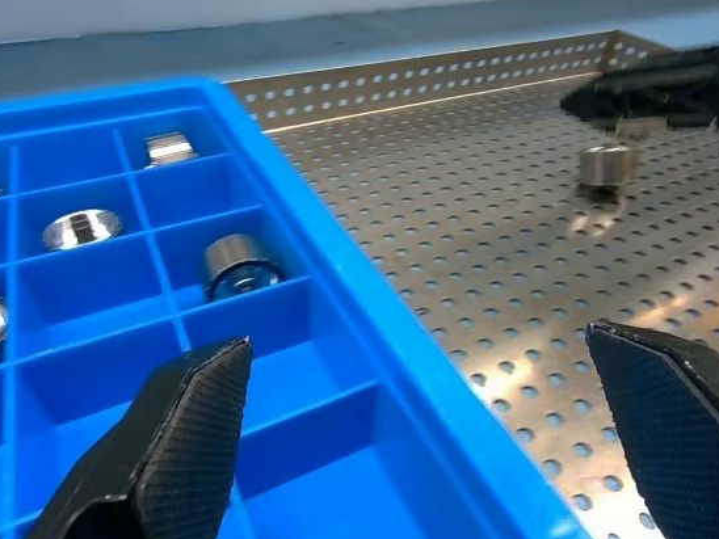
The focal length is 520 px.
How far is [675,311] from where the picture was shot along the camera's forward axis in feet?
0.846

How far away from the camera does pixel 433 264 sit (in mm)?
281

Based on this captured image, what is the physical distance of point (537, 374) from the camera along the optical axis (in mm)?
227

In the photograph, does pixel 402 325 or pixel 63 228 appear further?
pixel 63 228

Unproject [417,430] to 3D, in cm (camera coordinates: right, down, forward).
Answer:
(1.7, 4.6, 14.5)

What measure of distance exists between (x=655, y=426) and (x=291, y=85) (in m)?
0.359

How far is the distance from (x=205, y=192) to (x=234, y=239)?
0.072m

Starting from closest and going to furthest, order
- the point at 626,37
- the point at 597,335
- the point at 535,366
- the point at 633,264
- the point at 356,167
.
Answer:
1. the point at 597,335
2. the point at 535,366
3. the point at 633,264
4. the point at 356,167
5. the point at 626,37

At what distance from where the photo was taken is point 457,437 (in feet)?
0.425

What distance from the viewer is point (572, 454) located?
19.7 cm

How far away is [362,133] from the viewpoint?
0.398 m

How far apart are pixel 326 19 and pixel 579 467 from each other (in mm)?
565

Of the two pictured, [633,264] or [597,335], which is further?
[633,264]

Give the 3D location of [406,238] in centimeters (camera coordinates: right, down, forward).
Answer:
(2.7, -1.8, 29.8)

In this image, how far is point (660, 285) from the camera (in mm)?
273

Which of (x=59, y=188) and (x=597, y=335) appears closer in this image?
(x=597, y=335)

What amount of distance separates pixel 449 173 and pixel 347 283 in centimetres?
20.9

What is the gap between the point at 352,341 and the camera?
175 mm

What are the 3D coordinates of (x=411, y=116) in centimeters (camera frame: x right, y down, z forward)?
(4.3, -12.6, 42.5)

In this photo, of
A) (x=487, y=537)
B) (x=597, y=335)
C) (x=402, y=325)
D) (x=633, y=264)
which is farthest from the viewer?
(x=633, y=264)

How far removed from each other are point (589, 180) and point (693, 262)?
84 millimetres

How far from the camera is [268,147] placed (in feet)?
0.804

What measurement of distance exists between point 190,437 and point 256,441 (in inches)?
3.24
